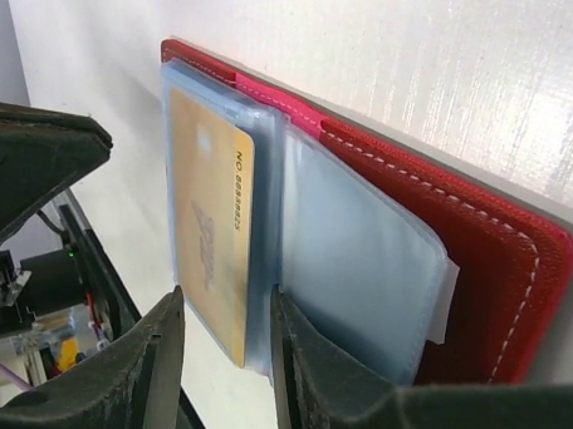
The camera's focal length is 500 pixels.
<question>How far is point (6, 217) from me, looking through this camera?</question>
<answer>~184 millimeters</answer>
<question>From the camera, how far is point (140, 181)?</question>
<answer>~269 millimeters</answer>
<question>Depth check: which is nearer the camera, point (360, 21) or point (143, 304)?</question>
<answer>Point (360, 21)</answer>
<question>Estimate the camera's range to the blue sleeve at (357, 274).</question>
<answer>~106 millimeters</answer>
